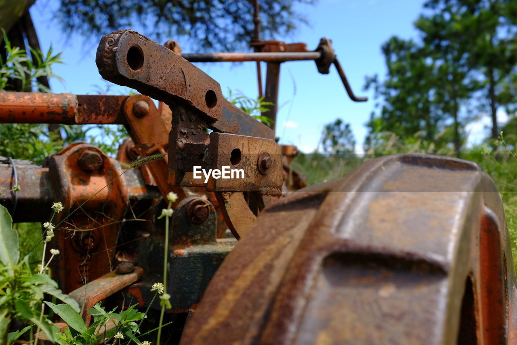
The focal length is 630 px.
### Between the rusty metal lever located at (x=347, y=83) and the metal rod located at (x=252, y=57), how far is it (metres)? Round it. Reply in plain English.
About 0.5 m apart.

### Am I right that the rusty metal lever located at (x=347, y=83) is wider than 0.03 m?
no

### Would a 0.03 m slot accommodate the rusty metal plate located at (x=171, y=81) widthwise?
no

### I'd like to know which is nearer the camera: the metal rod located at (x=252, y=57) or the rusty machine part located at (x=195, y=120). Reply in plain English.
The rusty machine part is closer.

